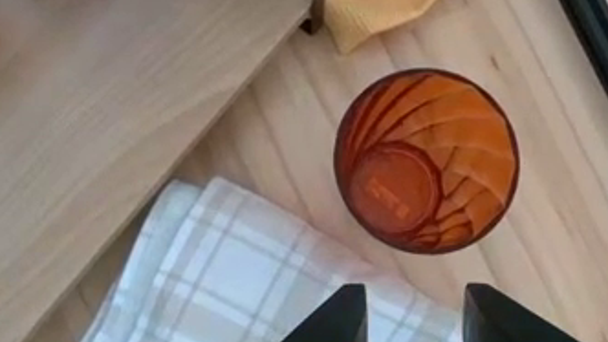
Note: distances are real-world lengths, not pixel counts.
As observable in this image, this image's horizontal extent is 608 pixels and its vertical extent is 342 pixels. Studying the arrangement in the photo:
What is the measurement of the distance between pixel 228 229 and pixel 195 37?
0.114 metres

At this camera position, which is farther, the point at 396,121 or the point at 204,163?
the point at 204,163

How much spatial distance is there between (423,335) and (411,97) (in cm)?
14.5

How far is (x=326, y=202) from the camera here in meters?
0.389

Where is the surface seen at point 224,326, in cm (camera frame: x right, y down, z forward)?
(-4.6, 9.2, 35.3)

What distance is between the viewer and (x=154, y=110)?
35.4 centimetres

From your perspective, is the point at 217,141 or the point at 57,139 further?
the point at 217,141

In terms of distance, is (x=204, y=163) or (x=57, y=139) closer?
(x=57, y=139)

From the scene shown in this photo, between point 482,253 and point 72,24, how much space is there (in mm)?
288

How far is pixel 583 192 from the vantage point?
39.1 centimetres

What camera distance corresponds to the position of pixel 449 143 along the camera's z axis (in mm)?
352

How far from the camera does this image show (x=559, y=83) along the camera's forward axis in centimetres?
40.4

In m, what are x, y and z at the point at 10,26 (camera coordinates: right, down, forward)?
(-0.166, -0.082, 0.362)

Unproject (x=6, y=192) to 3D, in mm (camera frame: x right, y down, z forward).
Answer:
(-163, 13, 345)

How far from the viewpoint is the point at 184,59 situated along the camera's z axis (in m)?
0.359

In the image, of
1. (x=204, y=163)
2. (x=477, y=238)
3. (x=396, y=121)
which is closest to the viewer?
(x=477, y=238)

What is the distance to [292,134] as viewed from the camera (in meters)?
0.396

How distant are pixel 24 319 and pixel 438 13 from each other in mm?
319

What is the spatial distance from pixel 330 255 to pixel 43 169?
6.67 inches

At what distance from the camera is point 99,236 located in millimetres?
342

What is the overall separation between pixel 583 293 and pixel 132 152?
0.301m

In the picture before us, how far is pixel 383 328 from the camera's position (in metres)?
0.351

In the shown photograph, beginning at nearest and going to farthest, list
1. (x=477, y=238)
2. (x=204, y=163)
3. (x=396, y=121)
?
(x=477, y=238), (x=396, y=121), (x=204, y=163)
